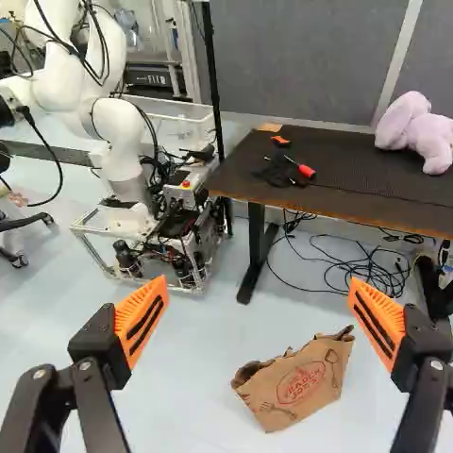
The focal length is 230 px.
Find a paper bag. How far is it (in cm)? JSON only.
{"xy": [299, 385], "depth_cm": 71.0}
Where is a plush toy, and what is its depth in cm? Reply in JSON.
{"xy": [422, 135], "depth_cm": 72.8}
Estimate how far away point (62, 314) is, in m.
1.051
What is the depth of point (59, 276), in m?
1.210
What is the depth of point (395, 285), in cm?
118.0
